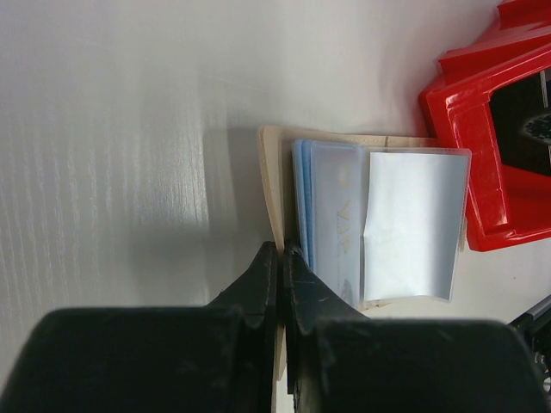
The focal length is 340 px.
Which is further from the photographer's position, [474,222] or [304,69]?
[474,222]

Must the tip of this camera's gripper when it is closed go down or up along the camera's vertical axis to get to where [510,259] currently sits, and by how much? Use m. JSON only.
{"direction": "down", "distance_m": 0.034}

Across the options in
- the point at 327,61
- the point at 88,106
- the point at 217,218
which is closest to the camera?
the point at 88,106

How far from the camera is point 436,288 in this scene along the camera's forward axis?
0.659 ft

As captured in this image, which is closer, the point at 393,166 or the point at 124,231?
the point at 124,231

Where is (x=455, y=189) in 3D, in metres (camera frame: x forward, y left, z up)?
(0.188, -0.099, 0.010)

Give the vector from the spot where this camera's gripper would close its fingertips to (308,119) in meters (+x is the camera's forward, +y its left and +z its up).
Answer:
(0.017, -0.013, 0.063)

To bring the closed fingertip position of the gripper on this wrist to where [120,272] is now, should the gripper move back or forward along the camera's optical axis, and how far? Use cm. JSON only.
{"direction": "back", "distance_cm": 2.5}

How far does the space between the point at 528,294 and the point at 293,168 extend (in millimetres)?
387

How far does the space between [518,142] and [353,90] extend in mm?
128

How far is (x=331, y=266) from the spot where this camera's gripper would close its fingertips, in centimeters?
2.4

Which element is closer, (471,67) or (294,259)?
(294,259)

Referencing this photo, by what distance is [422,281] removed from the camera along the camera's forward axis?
0.654 ft

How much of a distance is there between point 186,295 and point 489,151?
18.1 cm

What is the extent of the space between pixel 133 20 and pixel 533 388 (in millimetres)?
139

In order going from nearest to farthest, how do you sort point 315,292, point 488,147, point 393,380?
point 393,380 < point 315,292 < point 488,147

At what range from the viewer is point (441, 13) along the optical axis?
217 mm

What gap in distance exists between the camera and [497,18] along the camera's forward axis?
0.259 metres

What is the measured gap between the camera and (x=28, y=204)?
0.347ft

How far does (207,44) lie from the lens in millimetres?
132

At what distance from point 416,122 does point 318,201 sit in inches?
4.59

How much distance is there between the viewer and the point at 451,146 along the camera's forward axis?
0.193m

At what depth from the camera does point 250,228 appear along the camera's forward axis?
0.155 meters

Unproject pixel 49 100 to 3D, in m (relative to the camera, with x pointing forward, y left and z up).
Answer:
(0.105, 0.073, 0.034)

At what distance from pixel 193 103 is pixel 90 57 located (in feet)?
0.121

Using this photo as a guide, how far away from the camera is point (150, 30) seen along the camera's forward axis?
12.0 cm

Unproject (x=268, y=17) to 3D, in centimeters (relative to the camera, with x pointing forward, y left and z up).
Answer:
(14.6, 0.5, 8.3)
